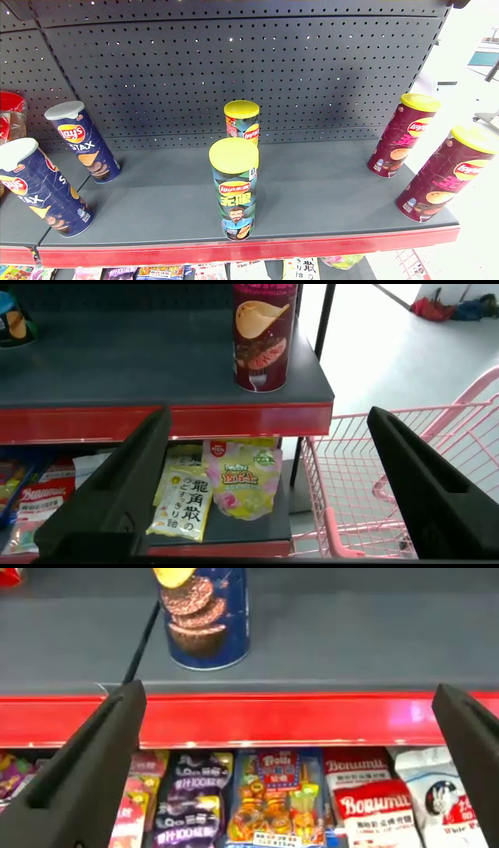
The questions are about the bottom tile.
Query: what is distance of the blue can near (x=199, y=580) to the camera
A) 0.23 m B) 0.43 m
Result: A) 0.23 m
Query: What's the 3D distance the blue can near (x=199, y=580) to the spot at pixel (x=346, y=764)?
A) 0.93 m B) 0.52 m C) 2.98 m D) 1.67 m
Result: B) 0.52 m
Query: Between the spot at pixel (x=346, y=764) and the spot at pixel (x=334, y=629), which is nearer the lens?
A) the spot at pixel (x=346, y=764) B) the spot at pixel (x=334, y=629)
Result: B) the spot at pixel (x=334, y=629)
Query: Tell me if the spot at pixel (x=92, y=746) is beyond 0.2 m from the camera.
A) No B) Yes
Result: A) No
Query: Which of the spot at pixel (x=368, y=649) and the spot at pixel (x=250, y=799) is the camera farther from?
A) the spot at pixel (x=250, y=799) B) the spot at pixel (x=368, y=649)
Result: A) the spot at pixel (x=250, y=799)
